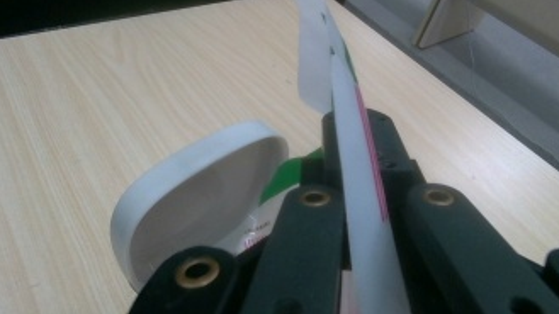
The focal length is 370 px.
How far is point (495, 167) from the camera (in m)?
0.432
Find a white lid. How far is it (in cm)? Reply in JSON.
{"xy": [192, 197], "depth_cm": 12.9}
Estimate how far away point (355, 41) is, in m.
0.552
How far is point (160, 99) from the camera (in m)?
0.379
